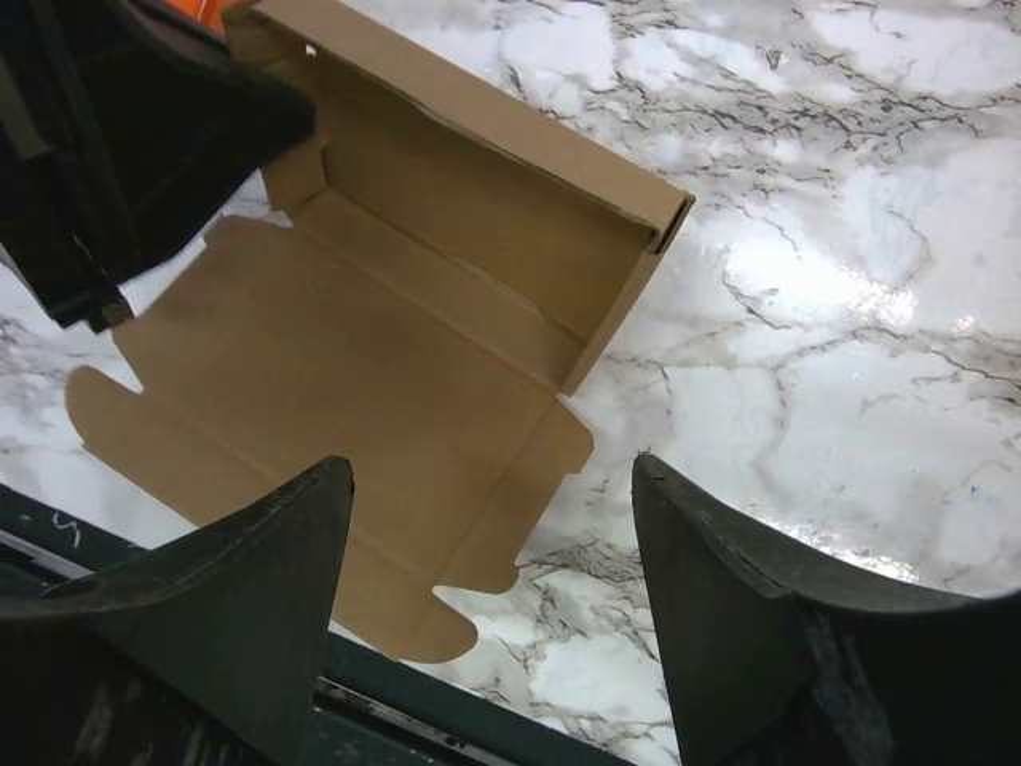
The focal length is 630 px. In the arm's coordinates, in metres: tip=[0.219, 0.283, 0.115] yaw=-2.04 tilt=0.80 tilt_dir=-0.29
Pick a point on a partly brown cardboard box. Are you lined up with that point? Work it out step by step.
Partly brown cardboard box: pixel (466, 256)
Spot straight below the gripper: (542, 418)
Gap right in the image ~ -0.029 m
Gap up in the image ~ 0.062 m
Image right, in the arm's axes = (cos(yaw), sin(yaw)) = (cos(-2.04), sin(-2.04)) = (-0.452, -0.892)
Image up, in the arm's axes = (-sin(yaw), cos(yaw)) = (0.892, -0.452)
Move = gap right * image right + gap up * image up = -0.029 * (-0.452, -0.892) + 0.062 * (0.892, -0.452) = (0.068, -0.002) m
Target = tip + move = (0.219, 0.283) + (0.068, -0.002) = (0.287, 0.281) m
Length of the move = sqrt(0.068**2 + (-0.002)**2) = 0.068 m
Lined up (within 0.02 m)? 0.068 >= 0.02, so no
